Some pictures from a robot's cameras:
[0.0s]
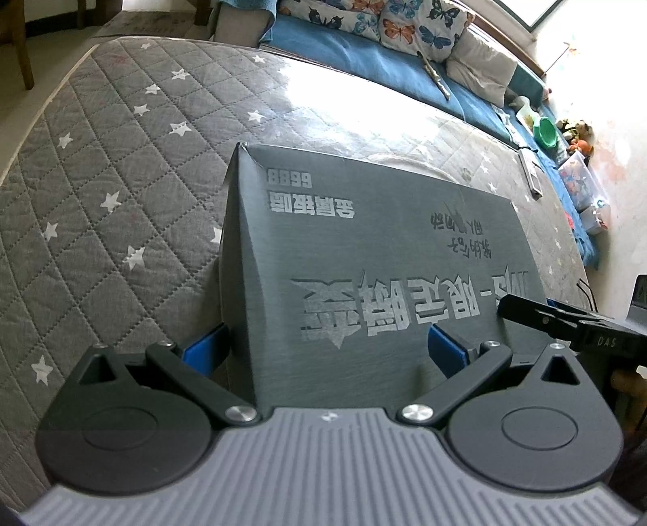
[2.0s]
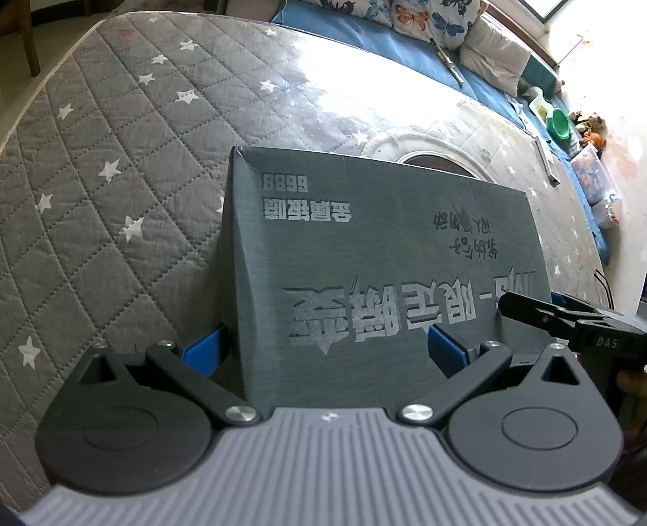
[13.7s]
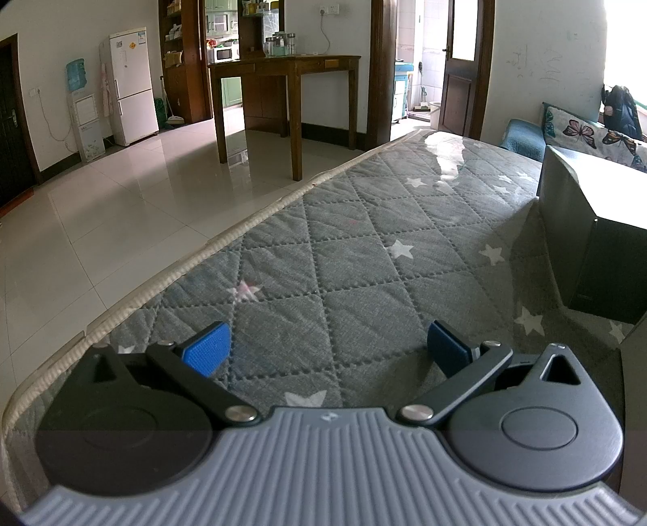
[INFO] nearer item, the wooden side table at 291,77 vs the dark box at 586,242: the dark box
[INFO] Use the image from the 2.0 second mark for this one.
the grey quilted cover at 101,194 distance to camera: 8 inches
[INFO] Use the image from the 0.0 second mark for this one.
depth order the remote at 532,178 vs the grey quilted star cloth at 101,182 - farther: the remote
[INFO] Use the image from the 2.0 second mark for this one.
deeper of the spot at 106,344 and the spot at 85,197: the spot at 85,197
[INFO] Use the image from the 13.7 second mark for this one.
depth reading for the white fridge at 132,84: 100 inches
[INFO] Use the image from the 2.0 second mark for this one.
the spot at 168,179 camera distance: 9 inches
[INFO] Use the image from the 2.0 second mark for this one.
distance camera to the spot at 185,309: 8 inches
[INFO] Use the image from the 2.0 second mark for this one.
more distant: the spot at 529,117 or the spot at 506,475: the spot at 529,117
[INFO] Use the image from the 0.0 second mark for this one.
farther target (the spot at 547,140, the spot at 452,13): the spot at 547,140
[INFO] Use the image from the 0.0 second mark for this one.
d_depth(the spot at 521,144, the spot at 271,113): 52 inches
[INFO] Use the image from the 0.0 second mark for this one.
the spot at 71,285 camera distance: 7 inches
